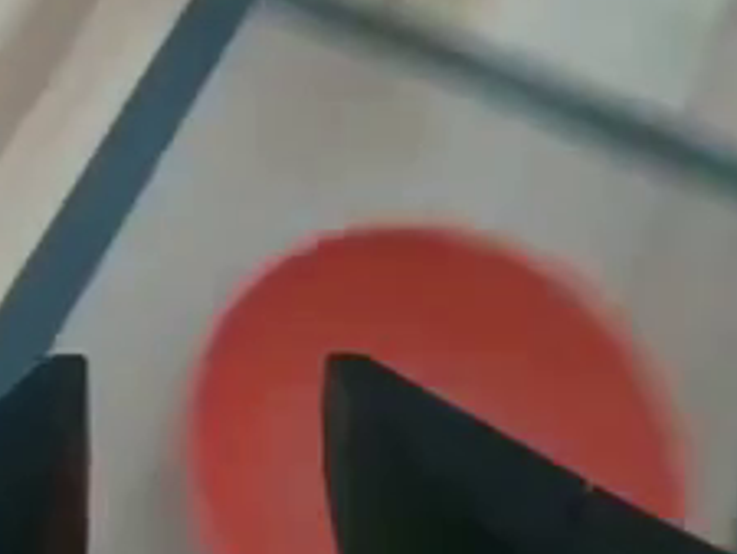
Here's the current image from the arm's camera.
1. What distance is the spot at pixel [276, 80] from the camera at?
Options: 21.3 centimeters | 9.9 centimeters | 45.6 centimeters
45.6 centimeters
2. Which is closer: the spot at pixel [358, 381], the spot at pixel [689, 116]?
Options: the spot at pixel [358, 381] | the spot at pixel [689, 116]
the spot at pixel [358, 381]
3. Checking: how far is the spot at pixel [73, 201] from my camera right now?
Options: 41.0 centimeters | 61.0 centimeters
41.0 centimeters
4. How far back from the lens is the bowl @ [463, 332]?
Options: 71.5 centimeters | 38.8 centimeters
38.8 centimeters
5. Tell me how far into the scene the spot at pixel [273, 136] sits, measured from the camera.
Options: 44.3 centimeters | 176.4 centimeters | 88.4 centimeters | 22.2 centimeters
44.3 centimeters
